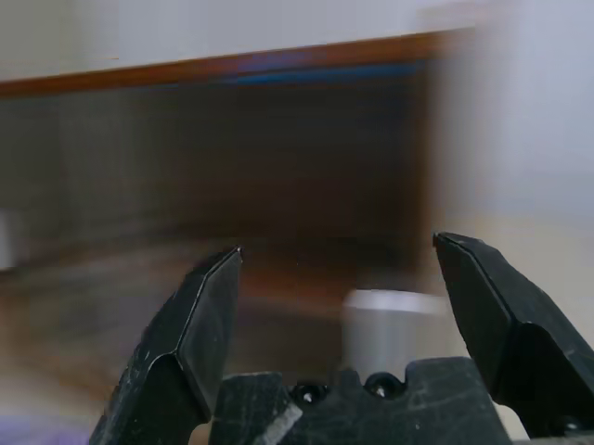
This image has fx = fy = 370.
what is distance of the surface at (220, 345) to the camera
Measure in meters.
0.087
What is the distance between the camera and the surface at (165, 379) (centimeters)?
6.6
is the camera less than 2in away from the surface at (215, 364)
No
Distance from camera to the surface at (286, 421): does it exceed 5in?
No
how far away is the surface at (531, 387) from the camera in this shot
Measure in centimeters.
6.8
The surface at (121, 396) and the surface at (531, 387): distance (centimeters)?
7.4
